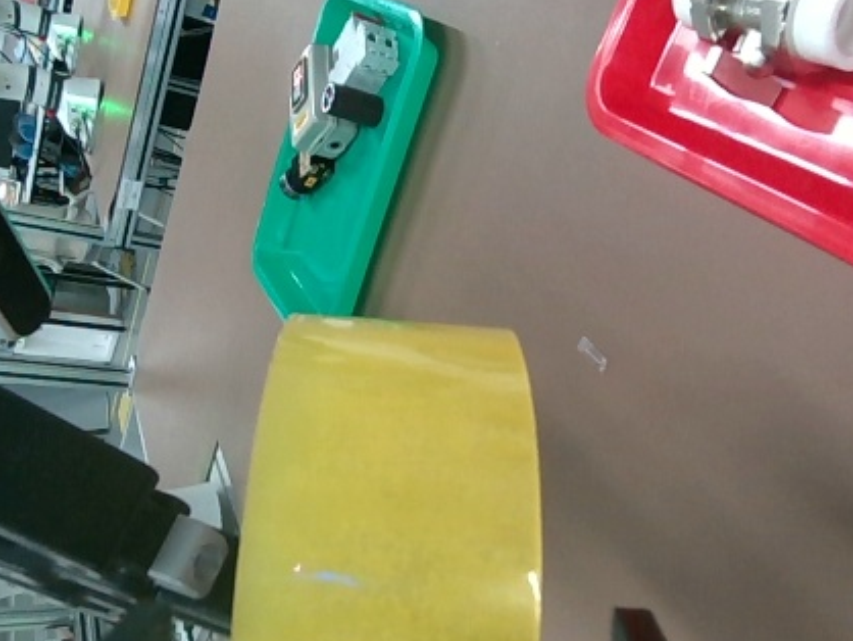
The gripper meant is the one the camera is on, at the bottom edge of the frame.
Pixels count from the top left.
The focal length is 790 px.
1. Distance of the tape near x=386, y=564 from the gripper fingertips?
roughly 0.019 meters
